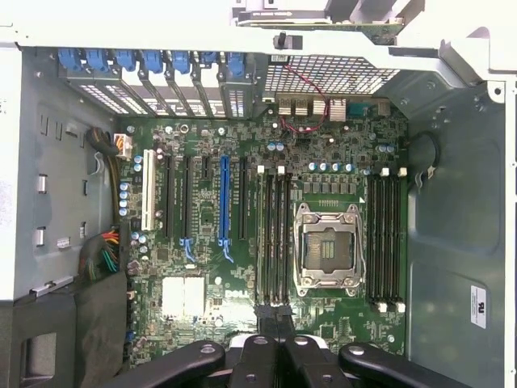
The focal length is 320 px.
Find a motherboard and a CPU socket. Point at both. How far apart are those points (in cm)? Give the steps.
Motherboard: at (250, 214), depth ~ 35.6 cm
CPU socket: at (329, 260), depth ~ 35.5 cm
Offset across the image ~ 10.2 cm
Depth offset = 35.6 - 35.5 = 0.1 cm
Straight-line distance = sqrt(offset across the image**2 + depth offset**2) = sqrt(10.2**2 + 0.1**2) = 10.2 cm
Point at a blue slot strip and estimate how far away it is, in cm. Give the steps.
Location: (95, 56)
Edge pixels: (86, 61), (107, 61)
Size in the image = 107 - 86 = 21 px
True size ~ 1.5 cm
Depth = focal length * true size / size in the image = 320 * 1.5 / 21 = 22.9 cm
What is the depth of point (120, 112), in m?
0.336
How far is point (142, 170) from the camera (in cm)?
35.0
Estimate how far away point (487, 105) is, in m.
0.239
